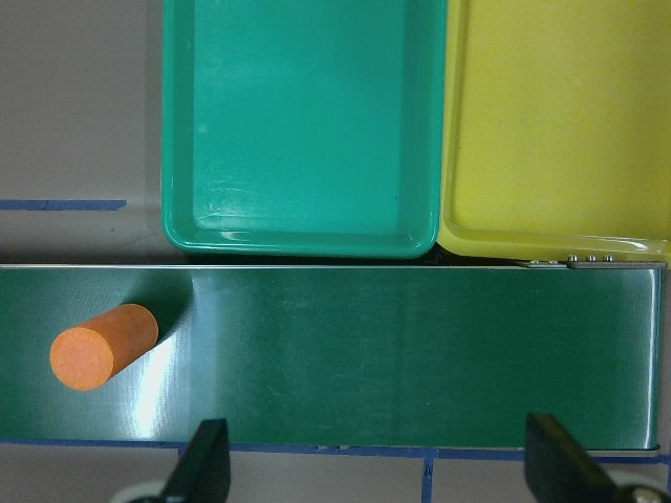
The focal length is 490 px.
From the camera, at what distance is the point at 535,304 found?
39.3cm

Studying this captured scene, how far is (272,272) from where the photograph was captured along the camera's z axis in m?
0.40

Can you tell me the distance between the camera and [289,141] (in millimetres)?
457

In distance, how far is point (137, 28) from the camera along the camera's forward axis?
1.510 feet

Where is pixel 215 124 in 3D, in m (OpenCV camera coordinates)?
(-0.115, -0.120, 0.458)

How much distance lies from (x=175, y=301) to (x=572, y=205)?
367mm

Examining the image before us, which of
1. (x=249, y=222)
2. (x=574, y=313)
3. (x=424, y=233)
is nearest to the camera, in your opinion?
(x=574, y=313)

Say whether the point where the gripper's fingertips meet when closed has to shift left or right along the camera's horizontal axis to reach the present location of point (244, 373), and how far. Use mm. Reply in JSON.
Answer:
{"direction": "left", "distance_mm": 89}

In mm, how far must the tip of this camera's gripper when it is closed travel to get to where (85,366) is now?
251

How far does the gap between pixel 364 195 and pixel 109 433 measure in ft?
1.00

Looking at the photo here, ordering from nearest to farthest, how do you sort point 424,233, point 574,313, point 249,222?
point 574,313, point 424,233, point 249,222

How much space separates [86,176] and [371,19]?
309 mm

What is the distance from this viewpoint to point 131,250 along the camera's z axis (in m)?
0.47

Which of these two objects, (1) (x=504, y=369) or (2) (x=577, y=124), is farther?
(2) (x=577, y=124)

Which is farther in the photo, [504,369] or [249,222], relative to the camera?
[249,222]

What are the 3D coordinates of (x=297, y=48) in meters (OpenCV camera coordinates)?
(-0.037, -0.188, 0.450)

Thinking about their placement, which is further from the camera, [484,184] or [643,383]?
[484,184]

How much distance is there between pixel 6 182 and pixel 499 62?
0.48 meters

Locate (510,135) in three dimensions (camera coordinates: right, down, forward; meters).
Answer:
(0.159, -0.107, 0.451)

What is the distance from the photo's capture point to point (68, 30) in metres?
0.46

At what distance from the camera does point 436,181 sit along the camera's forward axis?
431 mm

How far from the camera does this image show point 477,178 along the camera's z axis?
0.45 m

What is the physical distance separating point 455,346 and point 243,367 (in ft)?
0.58

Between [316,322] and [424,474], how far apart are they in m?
0.20

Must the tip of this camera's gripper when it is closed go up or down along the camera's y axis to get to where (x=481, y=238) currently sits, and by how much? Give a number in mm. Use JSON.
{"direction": "up", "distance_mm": 69}

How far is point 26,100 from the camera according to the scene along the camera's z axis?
1.538 ft

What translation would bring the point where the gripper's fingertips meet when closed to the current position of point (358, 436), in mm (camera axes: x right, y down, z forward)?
(5, 96, 245)
